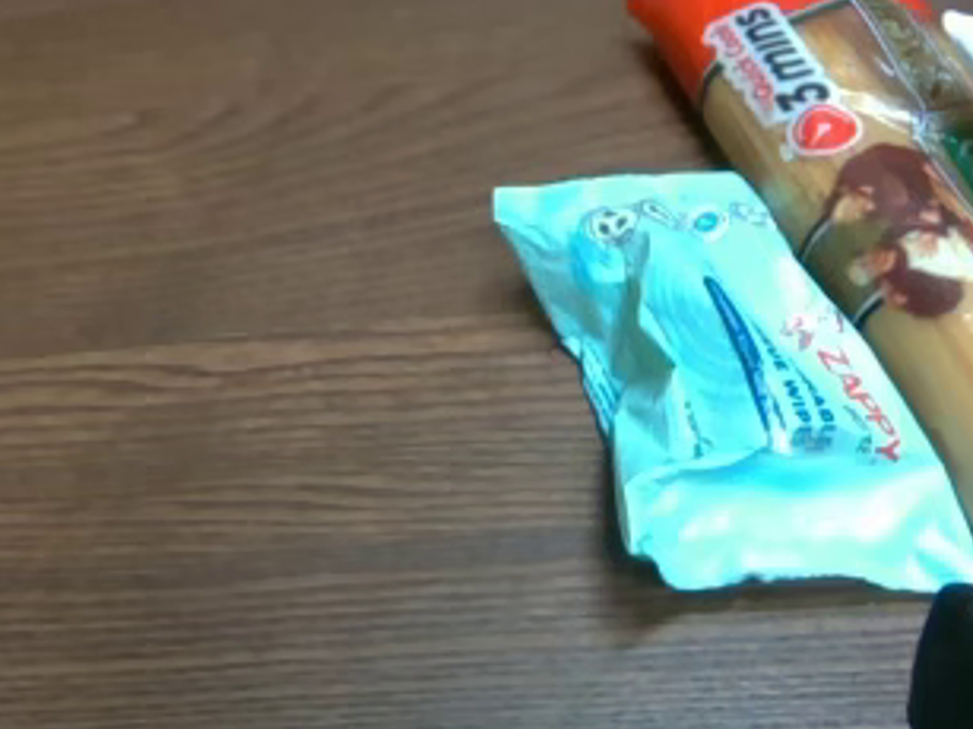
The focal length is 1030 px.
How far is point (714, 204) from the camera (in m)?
0.285
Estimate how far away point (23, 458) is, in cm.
28.8
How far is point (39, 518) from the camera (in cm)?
27.3
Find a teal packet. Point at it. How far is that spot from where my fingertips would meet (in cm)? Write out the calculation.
Where the fingertips would meet: at (342, 644), depth: about 9.5 cm
Teal packet: at (781, 480), depth: about 23.4 cm
Forward = object depth - fingertip depth = 23.4 - 9.5 = 13.9 cm
Right of the fingertips: about 9.9 cm
Down from the fingertips: about 1.2 cm
Straight-line distance = sqrt(forward^2 + right^2 + down^2) = sqrt(13.9^2 + 9.9^2 + 1.2^2) = 17.1 cm
